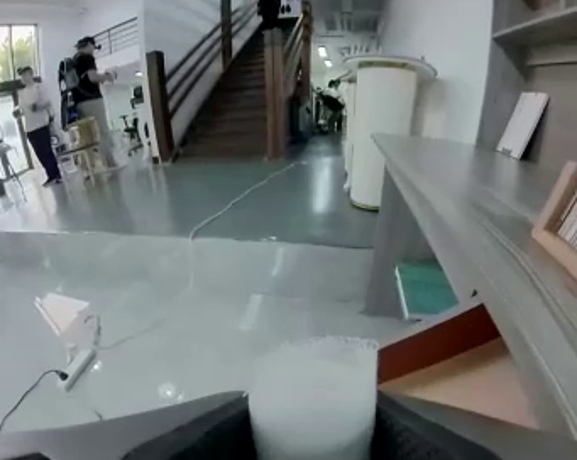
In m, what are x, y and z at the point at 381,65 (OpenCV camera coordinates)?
(0.397, -0.756, 1.027)

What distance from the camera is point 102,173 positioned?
280.4 cm

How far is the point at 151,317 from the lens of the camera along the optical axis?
41.97 inches

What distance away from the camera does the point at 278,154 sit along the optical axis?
270.8 centimetres

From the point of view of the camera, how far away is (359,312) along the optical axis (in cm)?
103.4

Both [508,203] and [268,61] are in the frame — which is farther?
[268,61]

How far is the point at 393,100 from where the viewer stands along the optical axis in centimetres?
109.2

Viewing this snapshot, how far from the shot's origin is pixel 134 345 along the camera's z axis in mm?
918

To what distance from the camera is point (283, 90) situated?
99.22 inches

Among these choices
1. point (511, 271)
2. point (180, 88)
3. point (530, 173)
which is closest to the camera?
point (511, 271)

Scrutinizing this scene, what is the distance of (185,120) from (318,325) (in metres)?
3.268

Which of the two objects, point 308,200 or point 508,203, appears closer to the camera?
point 508,203

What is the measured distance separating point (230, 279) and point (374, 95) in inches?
43.19

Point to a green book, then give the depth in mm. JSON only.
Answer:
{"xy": [425, 284], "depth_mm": 707}

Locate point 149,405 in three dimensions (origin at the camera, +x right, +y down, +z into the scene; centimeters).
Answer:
(-48.4, 56.7, 69.2)

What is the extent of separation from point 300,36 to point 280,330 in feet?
13.263

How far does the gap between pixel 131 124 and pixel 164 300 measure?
414.6cm

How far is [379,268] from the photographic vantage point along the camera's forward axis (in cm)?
88.0
